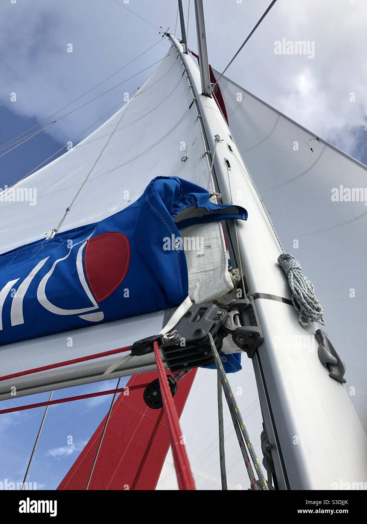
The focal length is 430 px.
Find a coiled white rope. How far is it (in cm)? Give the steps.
Location: (301, 291)
Edge pixels: (285, 253), (322, 325)
Size in the image = √((322 − 285)² + (325 − 253)²) = 81 px
Actual size ≈ 38.9 cm
Distance from the camera = focal length × actual size / size in the image = 430 × 38.9 / 81 = 206.5 cm
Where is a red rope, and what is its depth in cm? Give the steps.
Location: (174, 428)
Edge pixels: (155, 340), (187, 489)
Size in the image = √((187 − 155)² + (489 − 340)²) = 152 px
Actual size ≈ 43.2 cm
Distance from the camera = focal length × actual size / size in the image = 430 × 43.2 / 152 = 122.2 cm
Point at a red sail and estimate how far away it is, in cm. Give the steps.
Location: (128, 443)
Edge pixels: (90, 488), (195, 370)
Size in the image = √((195 − 90)² + (488 − 370)²) = 158 px
Actual size ≈ 181.9 cm
Distance from the camera = focal length × actual size / size in the image = 430 × 181.9 / 158 = 495.0 cm
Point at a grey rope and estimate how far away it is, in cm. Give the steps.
Location: (238, 425)
Edge pixels: (209, 334), (264, 490)
Size in the image = √((264 − 209)² + (490 − 334)²) = 165 px
Actual size ≈ 62.1 cm
Distance from the camera = focal length × actual size / size in the image = 430 × 62.1 / 165 = 161.8 cm
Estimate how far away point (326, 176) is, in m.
4.425
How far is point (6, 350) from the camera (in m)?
2.099
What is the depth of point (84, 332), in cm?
206.7
